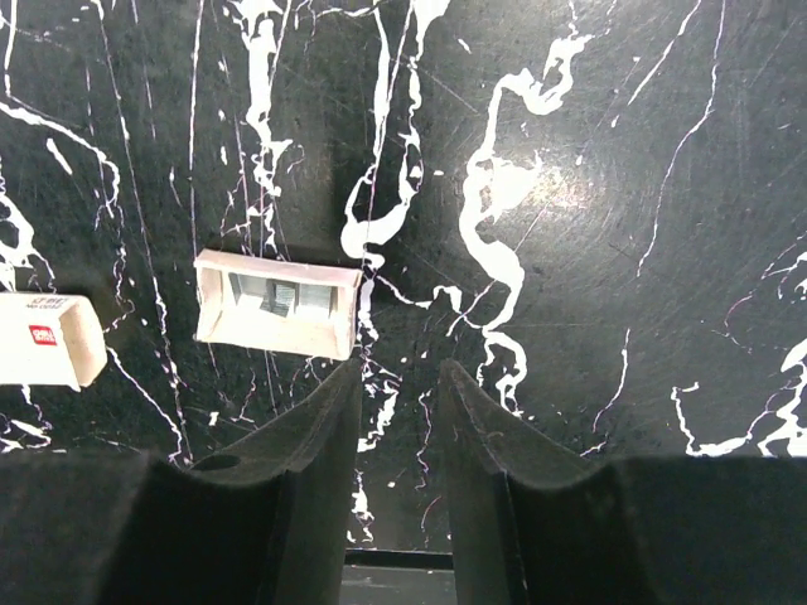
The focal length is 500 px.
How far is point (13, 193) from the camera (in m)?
0.160
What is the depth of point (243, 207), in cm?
16.3
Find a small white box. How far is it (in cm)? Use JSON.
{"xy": [52, 345], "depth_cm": 16.8}
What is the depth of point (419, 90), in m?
0.144
